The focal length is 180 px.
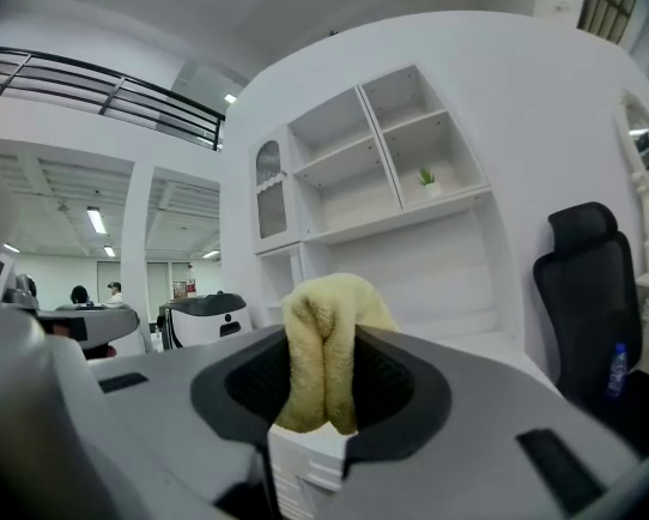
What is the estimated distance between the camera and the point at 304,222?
766 millimetres

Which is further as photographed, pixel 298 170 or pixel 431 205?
pixel 298 170

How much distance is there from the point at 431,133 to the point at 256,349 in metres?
0.845

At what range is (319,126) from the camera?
0.809m

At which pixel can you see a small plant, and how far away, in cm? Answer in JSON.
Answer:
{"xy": [426, 179], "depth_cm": 50.8}

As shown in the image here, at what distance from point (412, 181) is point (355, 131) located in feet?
1.448

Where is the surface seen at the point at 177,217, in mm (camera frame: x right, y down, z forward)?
(-2609, -684, 2614)

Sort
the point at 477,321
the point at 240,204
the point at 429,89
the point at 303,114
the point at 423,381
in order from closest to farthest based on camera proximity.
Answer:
the point at 423,381 → the point at 429,89 → the point at 477,321 → the point at 303,114 → the point at 240,204

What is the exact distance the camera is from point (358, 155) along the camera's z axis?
2.202 ft

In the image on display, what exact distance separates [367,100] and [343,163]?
29.6 centimetres

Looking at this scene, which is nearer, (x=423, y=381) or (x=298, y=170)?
(x=423, y=381)

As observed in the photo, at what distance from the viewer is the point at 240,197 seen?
153.2 cm

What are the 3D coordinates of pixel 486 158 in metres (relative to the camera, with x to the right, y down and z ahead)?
(0.656, -0.384, 0.501)

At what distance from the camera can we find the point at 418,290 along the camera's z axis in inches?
28.79

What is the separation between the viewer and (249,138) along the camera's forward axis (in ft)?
4.820

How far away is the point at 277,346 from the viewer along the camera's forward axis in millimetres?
84

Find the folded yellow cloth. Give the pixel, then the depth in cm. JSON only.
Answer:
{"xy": [322, 337], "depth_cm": 9.2}

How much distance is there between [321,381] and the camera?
0.090 metres

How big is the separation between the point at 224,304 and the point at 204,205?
86.85 inches
